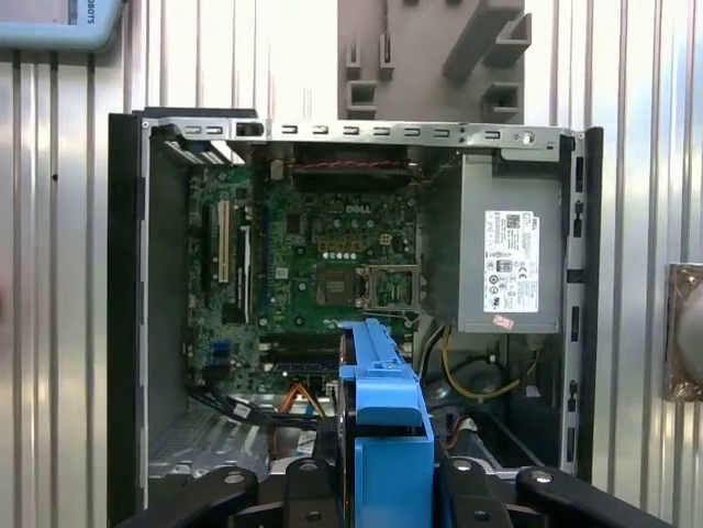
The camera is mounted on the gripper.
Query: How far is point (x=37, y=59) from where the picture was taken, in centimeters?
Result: 47.7 centimeters.
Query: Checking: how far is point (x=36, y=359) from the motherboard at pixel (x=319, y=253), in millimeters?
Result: 339 millimeters.
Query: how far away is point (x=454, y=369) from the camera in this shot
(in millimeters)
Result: 482 millimeters.
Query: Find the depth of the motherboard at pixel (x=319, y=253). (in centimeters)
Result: 47.1 centimeters.
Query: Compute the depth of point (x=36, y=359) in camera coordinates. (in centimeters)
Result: 48.3 centimeters.
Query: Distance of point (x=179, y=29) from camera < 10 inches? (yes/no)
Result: No.
